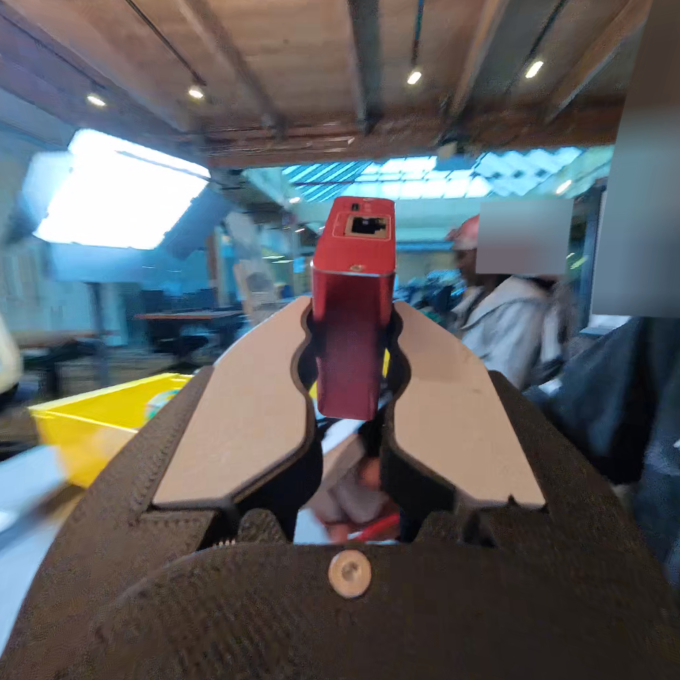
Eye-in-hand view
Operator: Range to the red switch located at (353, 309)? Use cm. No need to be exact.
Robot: The red switch located at (353, 309) sits about 11 centimeters away.
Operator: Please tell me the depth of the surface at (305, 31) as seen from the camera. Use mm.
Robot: The camera is 3304 millimeters from the surface at (305, 31).
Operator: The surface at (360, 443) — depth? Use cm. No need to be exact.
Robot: It's 22 centimeters away.
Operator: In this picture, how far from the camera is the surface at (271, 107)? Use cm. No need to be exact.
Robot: Its depth is about 460 centimeters.
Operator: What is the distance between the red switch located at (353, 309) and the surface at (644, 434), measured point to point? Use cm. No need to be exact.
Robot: Estimated: 38 centimeters.
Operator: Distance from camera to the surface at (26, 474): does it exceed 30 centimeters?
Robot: yes
